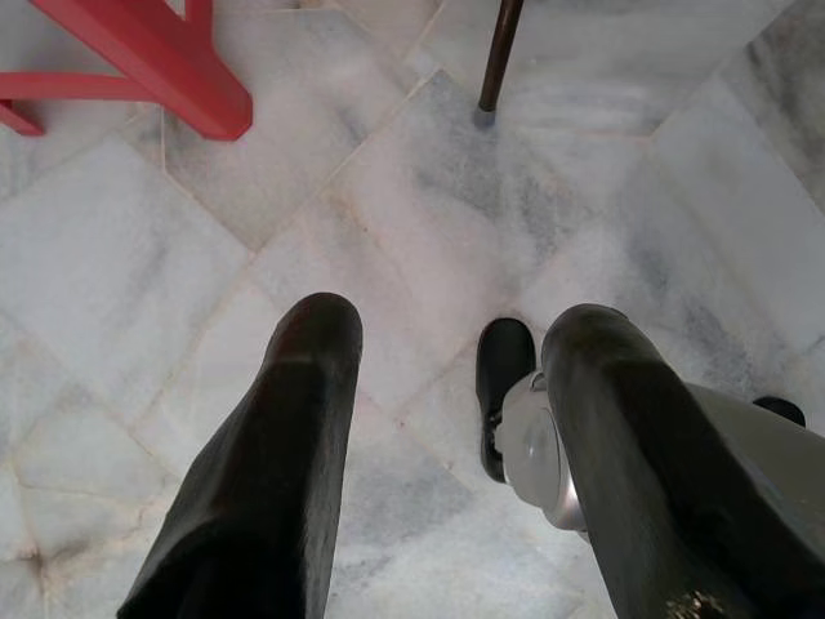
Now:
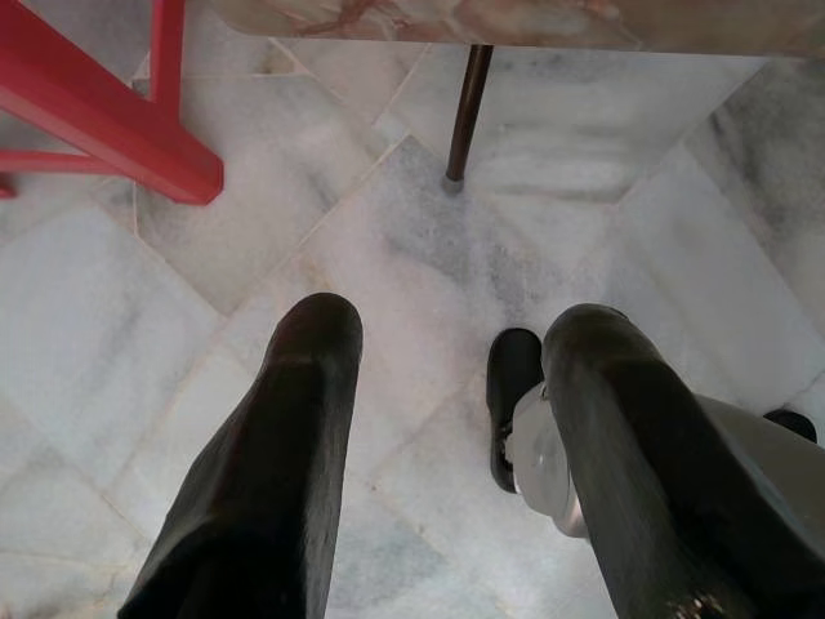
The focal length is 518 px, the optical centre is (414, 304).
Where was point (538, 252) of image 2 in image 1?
[570, 185]
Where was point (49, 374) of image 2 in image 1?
[77, 311]
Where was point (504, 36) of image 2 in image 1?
out of view
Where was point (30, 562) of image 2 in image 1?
[59, 498]
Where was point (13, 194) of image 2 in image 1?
[41, 131]
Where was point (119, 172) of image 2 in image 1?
[151, 95]
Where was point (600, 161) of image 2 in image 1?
[633, 94]
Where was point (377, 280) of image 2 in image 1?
[406, 214]
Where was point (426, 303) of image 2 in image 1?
[456, 238]
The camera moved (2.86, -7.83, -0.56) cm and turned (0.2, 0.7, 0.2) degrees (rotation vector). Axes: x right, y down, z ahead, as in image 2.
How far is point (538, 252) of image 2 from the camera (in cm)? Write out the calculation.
In image 1: (570, 185)
Lens distortion: small
Corrected for the turn = (570, 185) rotated by (-0.2, -0.7, -0.2) degrees = (563, 187)
Parallax in y = 187 - 252 = -65 px
Pixels from centre = 187 - 304 = -117 px
Depth = (focal length * move down - pixels from centre * move ahead) / parallax = (518 * (-7.83) - (-117) * (-0.56)) / (-65) = (-4055.94 - 65.52) / (-65) = -4121.46 / (-65) = 63.4 cm
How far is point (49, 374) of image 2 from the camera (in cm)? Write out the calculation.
In image 1: (77, 311)
Lens distortion: small
Corrected for the turn = (77, 311) rotated by (-0.2, -0.7, -0.2) degrees = (68, 314)
Parallax in y = 314 - 374 = -60 px
Pixels from centre = 314 - 304 = 10 px
Depth = (focal length * move down - pixels from centre * move ahead) / parallax = (518 * (-7.83) - 10 * (-0.56)) / (-60) = (-4055.94 - (-5.6)) / (-60) = -4050.34 / (-60) = 67.5 cm
